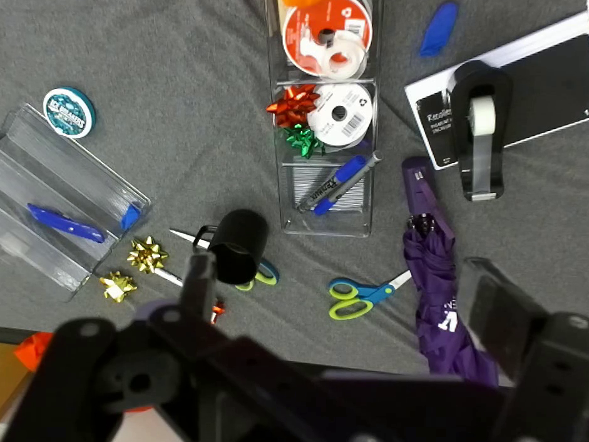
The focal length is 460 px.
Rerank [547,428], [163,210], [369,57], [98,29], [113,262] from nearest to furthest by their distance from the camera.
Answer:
[547,428] < [369,57] < [98,29] < [163,210] < [113,262]

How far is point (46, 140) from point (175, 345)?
0.745 meters

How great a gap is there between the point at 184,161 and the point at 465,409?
66.8 centimetres

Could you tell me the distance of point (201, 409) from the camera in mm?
97

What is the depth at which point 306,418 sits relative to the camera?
0.074 meters

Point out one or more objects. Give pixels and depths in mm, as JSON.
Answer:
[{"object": "white ribbon spool", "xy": [350, 106], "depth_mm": 591}, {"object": "orange-red ribbon spool", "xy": [301, 34], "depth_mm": 522}]

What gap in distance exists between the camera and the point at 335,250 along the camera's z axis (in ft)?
2.513

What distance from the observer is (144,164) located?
0.725 meters

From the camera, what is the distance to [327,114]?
0.596 meters

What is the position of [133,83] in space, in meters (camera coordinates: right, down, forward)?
(-0.232, -0.199, 0.648)

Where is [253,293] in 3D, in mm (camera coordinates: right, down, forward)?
(-77, 136, 852)

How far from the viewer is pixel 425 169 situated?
2.067 feet

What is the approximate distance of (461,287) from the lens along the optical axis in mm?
168

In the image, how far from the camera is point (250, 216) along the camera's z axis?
2.394 feet

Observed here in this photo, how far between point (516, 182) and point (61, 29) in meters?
0.661

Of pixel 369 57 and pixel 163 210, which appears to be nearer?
pixel 369 57

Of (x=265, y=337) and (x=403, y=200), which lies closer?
(x=403, y=200)
